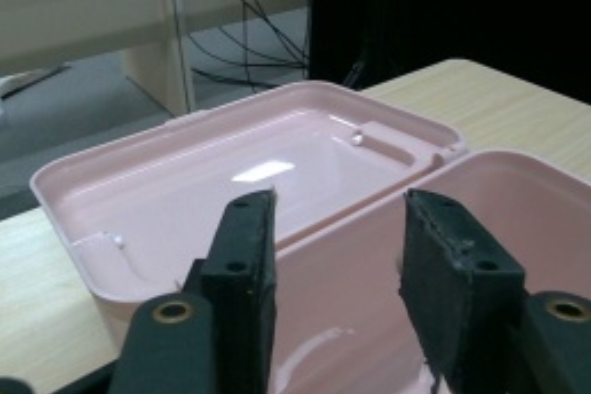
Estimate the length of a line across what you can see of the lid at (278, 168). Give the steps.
Real size ≈ 22.2 cm
Opposite edges: (65, 242), (425, 119)
Size in pixels = √((425 - 65)² + (242 - 119)²) = 380 px
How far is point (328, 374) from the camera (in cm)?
28.2
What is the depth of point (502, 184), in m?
0.27
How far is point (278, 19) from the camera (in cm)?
179.7
